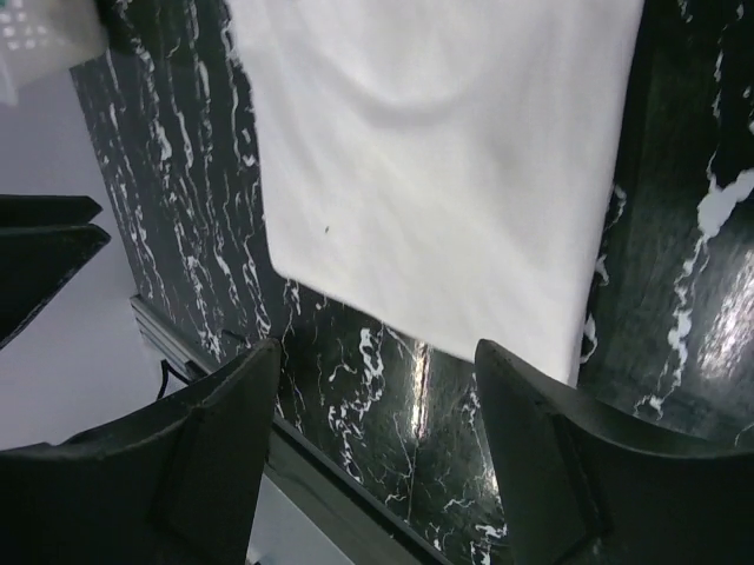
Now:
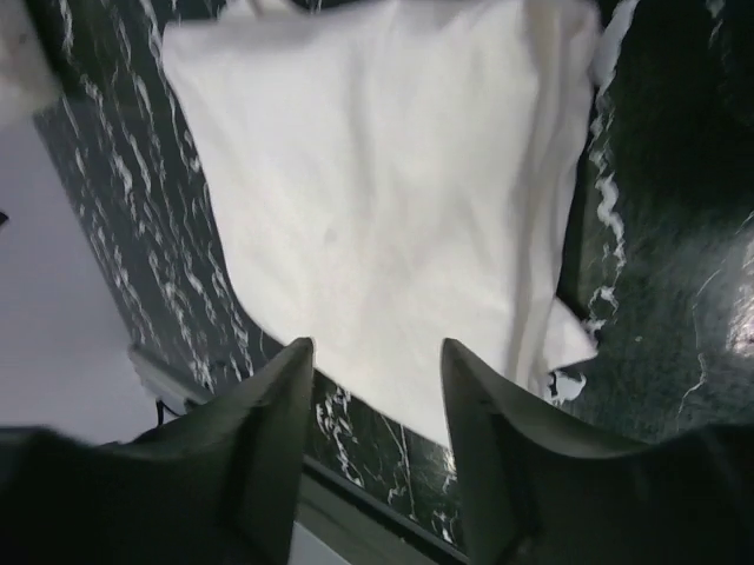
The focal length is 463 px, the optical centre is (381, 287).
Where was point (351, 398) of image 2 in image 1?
[369, 409]
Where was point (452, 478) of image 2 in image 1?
[456, 502]
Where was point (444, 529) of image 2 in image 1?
[437, 539]
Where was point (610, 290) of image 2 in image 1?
[660, 401]
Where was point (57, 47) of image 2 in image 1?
[110, 2]
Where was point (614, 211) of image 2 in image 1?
[683, 339]
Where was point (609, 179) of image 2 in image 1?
[687, 313]
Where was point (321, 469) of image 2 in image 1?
[322, 457]
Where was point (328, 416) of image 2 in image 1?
[340, 418]
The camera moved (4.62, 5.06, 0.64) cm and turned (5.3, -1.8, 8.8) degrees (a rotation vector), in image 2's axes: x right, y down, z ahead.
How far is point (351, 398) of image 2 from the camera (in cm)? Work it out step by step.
Match in image 1: (369, 409)
Lens distortion: small
Without the rotation = (369, 409) rotated by (-5.3, 1.8, -8.8) degrees = (406, 455)
Shift in y = 455 - 398 = 57 px
Pixels from centre = 455 - 287 = 168 px
Depth = (focal length · move down - pixels from centre · move ahead) / shift = (463 · 5.06 - 168 · 0.64) / 57 = (2342.78 - 107.52) / 57 = 2235.26 / 57 = 39.2 cm
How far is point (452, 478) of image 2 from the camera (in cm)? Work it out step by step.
Match in image 1: (456, 502)
Lens distortion: small
Without the rotation = (456, 502) rotated by (-5.3, 1.8, -8.8) degrees = (512, 542)
Shift in y = 542 - 478 = 64 px
Pixels from centre = 542 - 287 = 255 px
Depth = (focal length · move down - pixels from centre · move ahead) / shift = (463 · 5.06 - 255 · 0.64) / 64 = (2342.78 - 163.2) / 64 = 2179.58 / 64 = 34.1 cm
